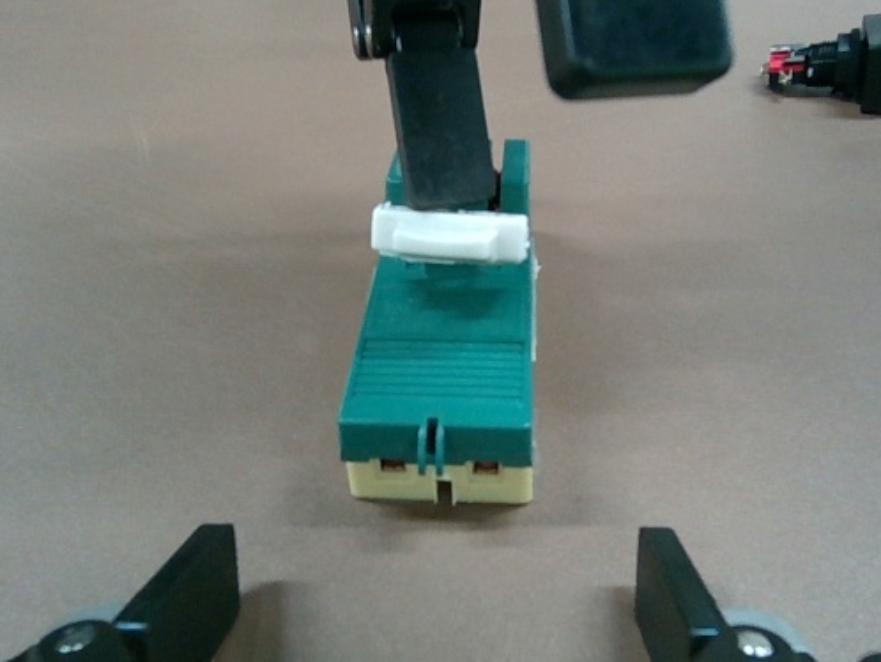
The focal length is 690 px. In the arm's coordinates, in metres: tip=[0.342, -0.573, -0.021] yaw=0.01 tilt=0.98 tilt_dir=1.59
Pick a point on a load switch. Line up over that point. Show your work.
Load switch: at (439, 381)
Going straight down, the gripper lands at: (436, 569)
Offset right in the picture ~ 0.002 m
Offset up in the picture ~ 0.023 m
Picture right, in the arm's axes = (cos(yaw), sin(yaw)) = (cos(0.01), sin(0.01)) = (1.000, 0.010)
Picture up, in the arm's axes = (-sin(yaw), cos(yaw)) = (-0.010, 1.000)
Move = offset right * picture right + offset up * picture up = 0.002 * (1.000, 0.010) + 0.023 * (-0.010, 1.000) = (0.002, 0.023) m
New position = tip + move = (0.342, -0.573) + (0.002, 0.023) = (0.344, -0.550) m
Length of the move = sqrt(0.002**2 + 0.023**2) = 0.023 m
Lined up before moving (within 0.02 m)? 0.023 >= 0.02, so no
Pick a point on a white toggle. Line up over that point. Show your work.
White toggle: at (446, 234)
Going straight down, the gripper lands at: (436, 569)
Offset right in the picture ~ 0.004 m
Offset up in the picture ~ 0.052 m
Picture right, in the arm's axes = (cos(yaw), sin(yaw)) = (cos(0.01), sin(0.01)) = (1.000, 0.010)
Picture up, in the arm's axes = (-sin(yaw), cos(yaw)) = (-0.010, 1.000)
Move = offset right * picture right + offset up * picture up = 0.004 * (1.000, 0.010) + 0.052 * (-0.010, 1.000) = (0.003, 0.052) m
New position = tip + move = (0.342, -0.573) + (0.003, 0.052) = (0.345, -0.521) m
Length of the move = sqrt(0.003**2 + 0.052**2) = 0.052 m
Lined up before moving (within 0.02 m)? 0.052 >= 0.02, so no
